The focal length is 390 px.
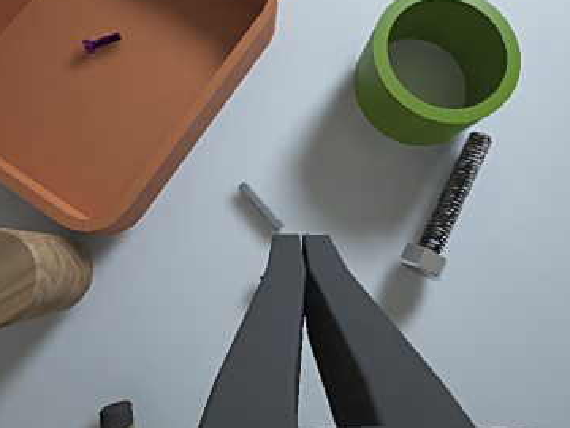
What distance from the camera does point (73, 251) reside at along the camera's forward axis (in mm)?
230

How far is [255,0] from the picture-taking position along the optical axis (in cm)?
27.7

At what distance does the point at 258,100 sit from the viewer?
27.3 centimetres

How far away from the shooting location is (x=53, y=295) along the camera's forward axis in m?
0.204

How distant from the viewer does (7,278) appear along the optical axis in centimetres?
18.5

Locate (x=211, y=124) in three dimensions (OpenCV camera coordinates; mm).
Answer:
(-53, -64, 269)

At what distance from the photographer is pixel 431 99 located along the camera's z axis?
11.17 inches

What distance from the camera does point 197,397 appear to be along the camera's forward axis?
249 millimetres

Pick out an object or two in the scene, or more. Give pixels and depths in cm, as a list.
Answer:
- tray (111, 94): 26.2 cm
- cylinder (11, 278): 18.6 cm
- bolt (447, 210): 25.6 cm

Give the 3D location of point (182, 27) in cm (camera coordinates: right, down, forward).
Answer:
(-7.5, -13.7, 27.2)

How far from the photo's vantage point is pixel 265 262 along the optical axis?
0.857ft

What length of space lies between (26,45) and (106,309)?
19.4 cm
